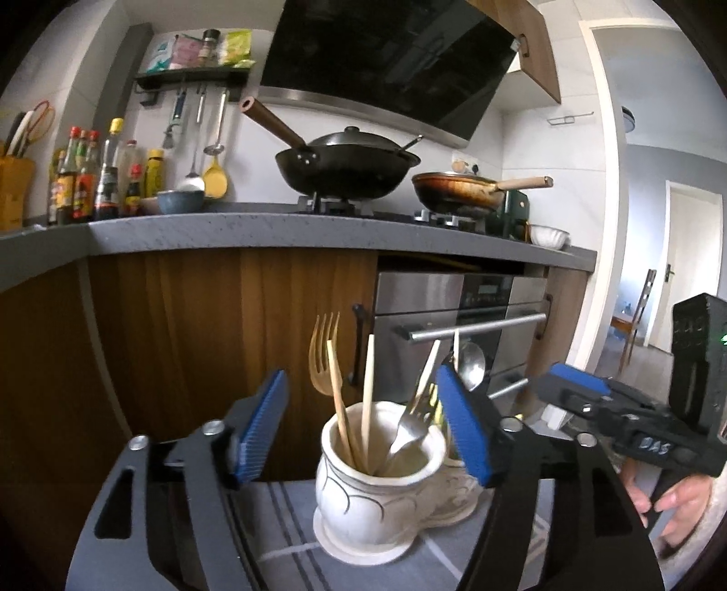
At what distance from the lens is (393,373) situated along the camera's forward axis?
1.788ft

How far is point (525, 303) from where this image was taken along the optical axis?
2.297 ft

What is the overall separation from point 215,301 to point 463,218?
77.6 centimetres

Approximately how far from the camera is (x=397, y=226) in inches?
16.58

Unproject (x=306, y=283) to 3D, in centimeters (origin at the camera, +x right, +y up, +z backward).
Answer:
(-8.6, 2.5, -41.6)

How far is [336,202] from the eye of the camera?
2.241 feet

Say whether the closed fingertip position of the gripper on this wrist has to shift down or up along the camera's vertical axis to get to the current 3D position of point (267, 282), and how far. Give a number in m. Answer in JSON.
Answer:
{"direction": "up", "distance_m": 0.061}

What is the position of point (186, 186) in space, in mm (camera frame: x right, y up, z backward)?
(-554, 357, -697)

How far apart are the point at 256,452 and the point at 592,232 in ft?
4.38

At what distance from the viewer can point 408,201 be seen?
1.10 metres

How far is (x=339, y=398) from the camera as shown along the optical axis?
0.19 m

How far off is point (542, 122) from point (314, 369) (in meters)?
1.54

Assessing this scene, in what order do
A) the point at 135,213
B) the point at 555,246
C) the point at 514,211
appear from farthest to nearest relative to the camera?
the point at 514,211, the point at 555,246, the point at 135,213

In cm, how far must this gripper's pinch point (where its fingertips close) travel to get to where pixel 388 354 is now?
40.3

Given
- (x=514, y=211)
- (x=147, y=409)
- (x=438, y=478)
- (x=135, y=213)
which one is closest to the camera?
(x=438, y=478)

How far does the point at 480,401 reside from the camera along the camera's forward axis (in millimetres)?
96

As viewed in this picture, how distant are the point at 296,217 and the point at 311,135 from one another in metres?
0.70

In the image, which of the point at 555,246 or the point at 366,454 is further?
the point at 555,246

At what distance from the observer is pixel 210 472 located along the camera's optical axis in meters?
0.06

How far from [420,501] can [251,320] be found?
1.096 ft

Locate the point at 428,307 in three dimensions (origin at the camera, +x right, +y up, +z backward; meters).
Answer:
(0.125, -0.014, -0.535)

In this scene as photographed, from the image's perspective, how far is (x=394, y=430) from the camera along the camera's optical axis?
0.21 meters

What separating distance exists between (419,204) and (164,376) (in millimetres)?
1083

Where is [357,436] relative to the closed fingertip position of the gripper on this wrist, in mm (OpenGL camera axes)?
(-4, -71, -68)

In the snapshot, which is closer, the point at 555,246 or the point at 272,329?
the point at 272,329

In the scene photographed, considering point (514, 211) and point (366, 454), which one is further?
point (514, 211)

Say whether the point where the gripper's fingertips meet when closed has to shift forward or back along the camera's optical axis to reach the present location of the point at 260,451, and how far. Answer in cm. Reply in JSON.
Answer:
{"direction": "back", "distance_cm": 4.6}
